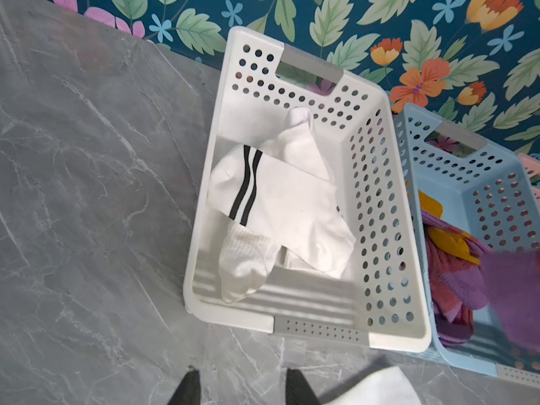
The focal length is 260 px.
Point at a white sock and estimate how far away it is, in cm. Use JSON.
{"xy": [269, 196], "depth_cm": 26.6}
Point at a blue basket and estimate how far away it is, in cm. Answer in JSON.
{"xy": [481, 186], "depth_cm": 41.6}
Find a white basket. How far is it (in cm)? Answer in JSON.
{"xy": [368, 308], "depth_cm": 28.6}
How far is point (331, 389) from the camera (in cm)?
26.2
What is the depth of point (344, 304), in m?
0.298
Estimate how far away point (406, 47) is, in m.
0.354
